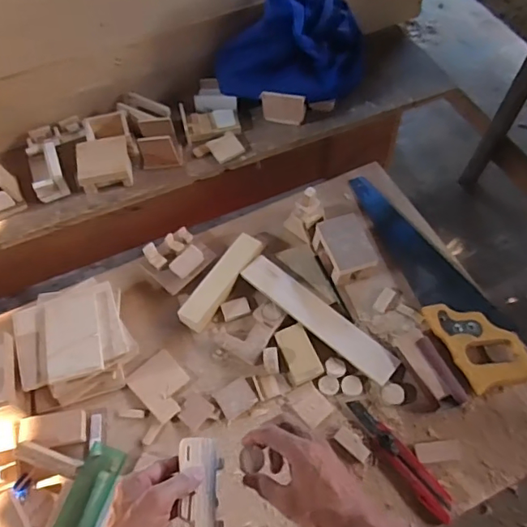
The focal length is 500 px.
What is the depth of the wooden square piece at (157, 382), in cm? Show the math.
Opposite edges: (140, 366), (179, 411)
Actual size ≈ 8.4 cm
Size in the image = sqrt((179 - 140)^2 + (411 - 366)^2) = 60 px
Distance = focal length * actual size / size in the image = 500 * 8.4 / 60 = 70.0 cm
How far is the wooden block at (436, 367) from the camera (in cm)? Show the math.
Opposite edges: (404, 334), (460, 404)
Actual size ≈ 12.3 cm
Size in the image = sqrt((460 - 404)^2 + (404 - 334)^2) = 90 px
Distance = focal length * actual size / size in the image = 500 * 12.3 / 90 = 68.3 cm
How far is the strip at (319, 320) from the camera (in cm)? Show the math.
Opposite edges: (250, 263), (392, 374)
Actual size ≈ 26.1 cm
Size in the image = sqrt((392 - 250)^2 + (374 - 263)^2) = 180 px
Distance = focal length * actual size / size in the image = 500 * 26.1 / 180 = 72.5 cm
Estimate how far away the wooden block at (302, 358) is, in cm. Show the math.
Opposite edges: (284, 328), (311, 381)
Actual size ≈ 8.3 cm
Size in the image = sqrt((311 - 284)^2 + (381 - 328)^2) = 59 px
Distance = focal length * actual size / size in the image = 500 * 8.3 / 59 = 70.3 cm
